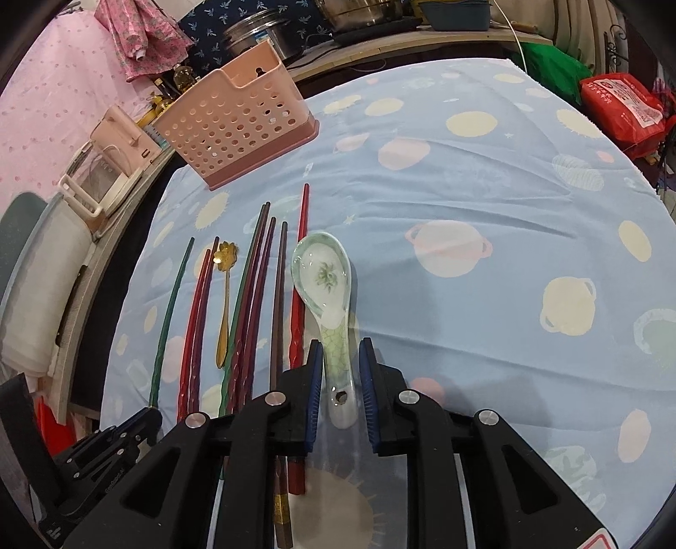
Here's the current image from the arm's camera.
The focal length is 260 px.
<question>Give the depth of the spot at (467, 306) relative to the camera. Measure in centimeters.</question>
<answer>About 12.4 centimeters</answer>
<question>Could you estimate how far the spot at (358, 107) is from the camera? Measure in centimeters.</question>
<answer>About 29.0 centimeters</answer>
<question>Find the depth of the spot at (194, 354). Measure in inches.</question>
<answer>About 7.3 inches</answer>
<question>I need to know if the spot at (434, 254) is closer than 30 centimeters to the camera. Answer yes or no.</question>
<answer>Yes</answer>
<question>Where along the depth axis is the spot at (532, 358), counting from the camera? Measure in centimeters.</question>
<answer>About 9.7 centimeters</answer>
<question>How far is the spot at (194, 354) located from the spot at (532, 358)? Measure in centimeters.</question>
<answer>About 23.1 centimeters</answer>
